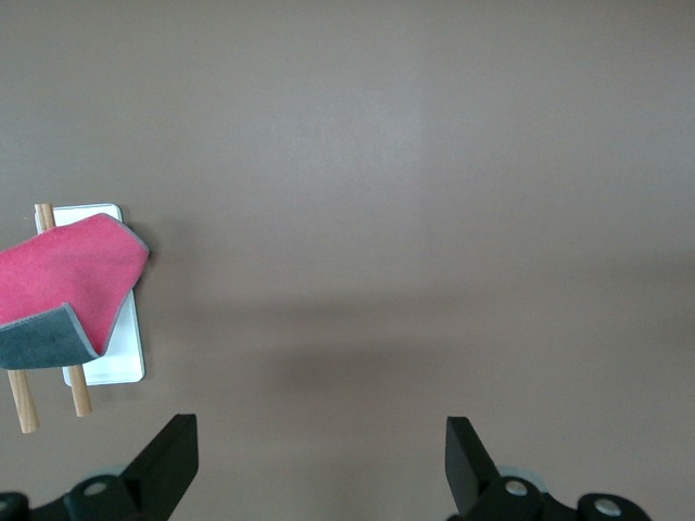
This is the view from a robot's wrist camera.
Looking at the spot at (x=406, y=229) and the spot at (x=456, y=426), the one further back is the spot at (x=406, y=229).
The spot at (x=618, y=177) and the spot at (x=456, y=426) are 52.2 centimetres apart.
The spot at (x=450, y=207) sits 53.7 centimetres from the camera.
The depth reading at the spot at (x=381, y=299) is 55.6 centimetres.
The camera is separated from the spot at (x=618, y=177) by 53.1 centimetres.
